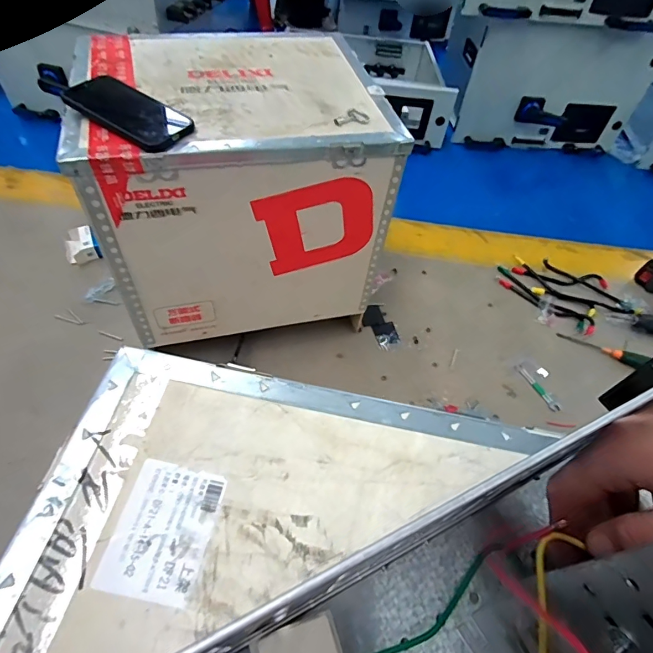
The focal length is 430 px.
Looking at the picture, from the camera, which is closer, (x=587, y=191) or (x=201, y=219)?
(x=201, y=219)

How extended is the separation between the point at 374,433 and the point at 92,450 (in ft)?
0.664

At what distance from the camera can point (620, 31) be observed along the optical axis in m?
1.222

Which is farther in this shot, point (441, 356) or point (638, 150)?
point (638, 150)

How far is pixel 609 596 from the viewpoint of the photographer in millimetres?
197

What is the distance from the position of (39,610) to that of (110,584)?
0.039 meters

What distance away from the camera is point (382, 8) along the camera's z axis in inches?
72.96

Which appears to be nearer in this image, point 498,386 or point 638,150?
point 498,386

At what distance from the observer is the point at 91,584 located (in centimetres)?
25.0

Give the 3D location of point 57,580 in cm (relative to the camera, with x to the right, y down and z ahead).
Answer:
(-15.9, 15.0, 25.1)

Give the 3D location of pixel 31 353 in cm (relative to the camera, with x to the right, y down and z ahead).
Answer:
(-58.2, 5.3, 83.6)

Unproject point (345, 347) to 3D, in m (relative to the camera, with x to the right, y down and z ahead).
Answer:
(0.042, 0.046, 0.946)

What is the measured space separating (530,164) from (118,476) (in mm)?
1634

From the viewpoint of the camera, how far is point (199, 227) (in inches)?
24.37

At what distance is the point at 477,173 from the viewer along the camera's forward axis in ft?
4.943

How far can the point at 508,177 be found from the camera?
152.2 centimetres

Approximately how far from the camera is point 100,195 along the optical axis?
53.9cm

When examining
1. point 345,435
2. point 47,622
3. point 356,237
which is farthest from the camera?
point 356,237

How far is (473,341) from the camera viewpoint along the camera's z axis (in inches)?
38.34

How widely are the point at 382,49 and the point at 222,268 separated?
1.373m

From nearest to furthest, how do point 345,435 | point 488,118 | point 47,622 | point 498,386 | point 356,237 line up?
point 47,622 < point 345,435 < point 356,237 < point 498,386 < point 488,118

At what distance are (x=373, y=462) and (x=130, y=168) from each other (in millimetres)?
451

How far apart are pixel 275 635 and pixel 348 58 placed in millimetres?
809
